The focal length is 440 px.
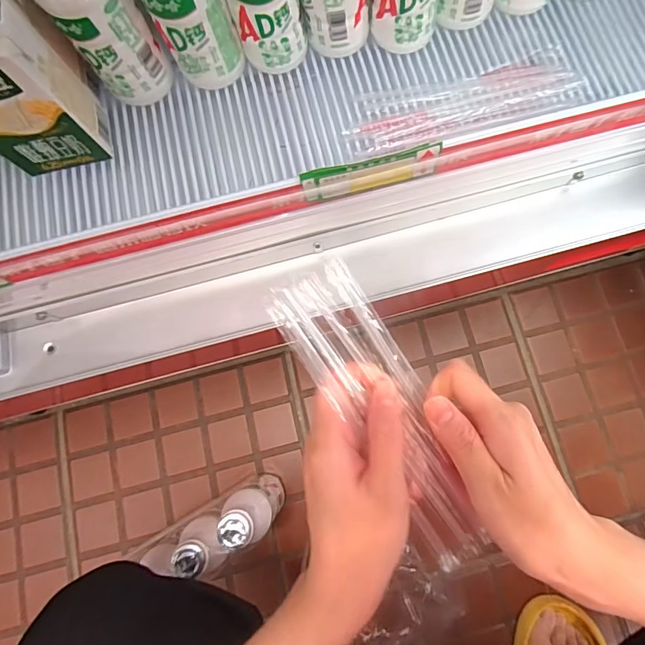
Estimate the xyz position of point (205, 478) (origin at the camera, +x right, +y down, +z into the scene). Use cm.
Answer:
(-14.4, 19.3, 59.4)

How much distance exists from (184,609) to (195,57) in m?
0.397

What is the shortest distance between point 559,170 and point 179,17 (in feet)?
1.096

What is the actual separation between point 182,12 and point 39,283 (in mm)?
292

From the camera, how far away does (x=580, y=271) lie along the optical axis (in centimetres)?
57.5

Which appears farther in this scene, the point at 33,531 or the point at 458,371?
the point at 33,531

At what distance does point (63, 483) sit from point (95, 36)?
53.3cm

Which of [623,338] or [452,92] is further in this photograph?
[623,338]

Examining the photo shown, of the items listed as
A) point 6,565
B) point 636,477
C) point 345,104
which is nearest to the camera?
point 345,104

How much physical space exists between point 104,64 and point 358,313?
25.1cm

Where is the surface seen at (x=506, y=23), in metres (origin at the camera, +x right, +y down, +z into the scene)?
(0.152, -0.247, 0.326)

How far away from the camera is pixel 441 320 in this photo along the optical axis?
57.7 centimetres

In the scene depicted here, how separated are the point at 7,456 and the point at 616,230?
0.771 meters

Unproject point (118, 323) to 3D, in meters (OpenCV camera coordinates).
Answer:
(-0.192, -0.003, 0.438)

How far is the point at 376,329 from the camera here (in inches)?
9.32

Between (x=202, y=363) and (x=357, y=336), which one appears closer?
(x=357, y=336)

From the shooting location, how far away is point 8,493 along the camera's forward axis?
0.606 metres

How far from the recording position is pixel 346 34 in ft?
1.016

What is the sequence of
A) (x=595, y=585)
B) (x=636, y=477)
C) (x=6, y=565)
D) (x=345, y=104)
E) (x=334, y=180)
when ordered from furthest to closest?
(x=6, y=565), (x=636, y=477), (x=345, y=104), (x=334, y=180), (x=595, y=585)

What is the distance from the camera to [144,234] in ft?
1.037

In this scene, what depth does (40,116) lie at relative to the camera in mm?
289

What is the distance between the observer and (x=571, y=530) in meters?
0.210

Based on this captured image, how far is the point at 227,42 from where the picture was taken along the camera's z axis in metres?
0.304
